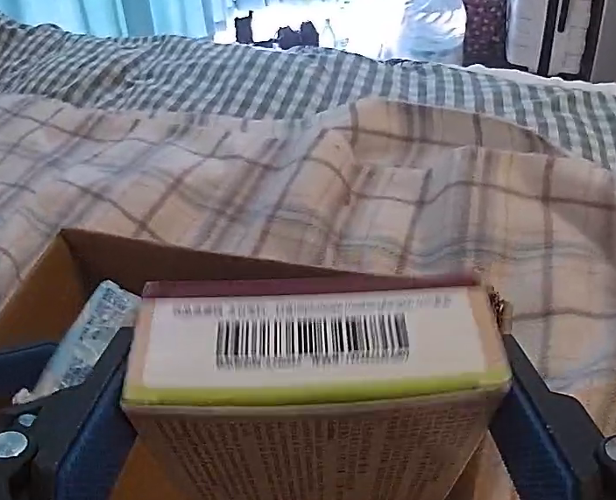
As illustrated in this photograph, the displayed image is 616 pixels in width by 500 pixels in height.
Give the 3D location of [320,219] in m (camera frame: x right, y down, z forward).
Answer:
(0.008, -0.020, 0.360)

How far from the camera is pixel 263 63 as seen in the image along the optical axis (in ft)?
1.772

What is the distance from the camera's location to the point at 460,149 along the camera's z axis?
0.369 m

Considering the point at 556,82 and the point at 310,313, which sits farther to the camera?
the point at 556,82

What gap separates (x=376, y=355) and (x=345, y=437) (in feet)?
0.061

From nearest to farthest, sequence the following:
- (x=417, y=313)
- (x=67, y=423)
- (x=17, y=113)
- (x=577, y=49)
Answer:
(x=67, y=423) → (x=417, y=313) → (x=17, y=113) → (x=577, y=49)

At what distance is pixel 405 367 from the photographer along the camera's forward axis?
0.096 metres

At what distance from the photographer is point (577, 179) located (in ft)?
1.103

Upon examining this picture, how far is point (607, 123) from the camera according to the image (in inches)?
16.99

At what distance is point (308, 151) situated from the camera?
1.289 ft

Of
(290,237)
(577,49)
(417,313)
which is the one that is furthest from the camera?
(577,49)

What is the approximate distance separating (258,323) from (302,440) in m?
0.025

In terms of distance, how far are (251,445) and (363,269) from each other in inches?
9.76

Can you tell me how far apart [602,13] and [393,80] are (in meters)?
1.518

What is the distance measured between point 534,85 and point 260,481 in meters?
0.486

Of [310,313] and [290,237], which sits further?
[290,237]

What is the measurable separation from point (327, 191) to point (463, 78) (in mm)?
241

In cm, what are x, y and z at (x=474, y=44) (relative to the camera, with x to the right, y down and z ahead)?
(62.8, -76.5, 186.1)

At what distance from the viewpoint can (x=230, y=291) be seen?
4.28 inches

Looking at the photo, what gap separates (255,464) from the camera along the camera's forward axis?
0.111 m

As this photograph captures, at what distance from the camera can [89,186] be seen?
39.9cm

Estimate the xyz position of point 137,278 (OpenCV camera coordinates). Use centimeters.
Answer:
(-8.6, 1.5, 26.4)

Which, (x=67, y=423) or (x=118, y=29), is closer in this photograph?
(x=67, y=423)
